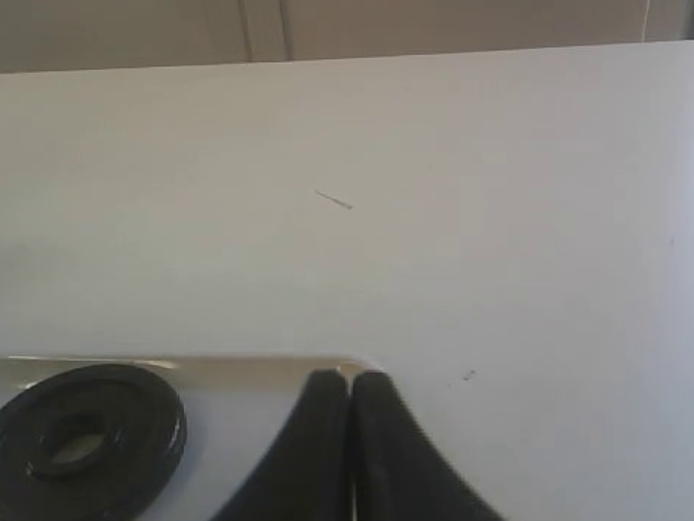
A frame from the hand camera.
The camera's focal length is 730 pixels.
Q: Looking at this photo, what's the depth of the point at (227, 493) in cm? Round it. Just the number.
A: 31
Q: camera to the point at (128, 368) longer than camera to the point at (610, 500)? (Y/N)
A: Y
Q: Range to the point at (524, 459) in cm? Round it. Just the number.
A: 31
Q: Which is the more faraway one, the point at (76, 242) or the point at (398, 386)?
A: point at (76, 242)
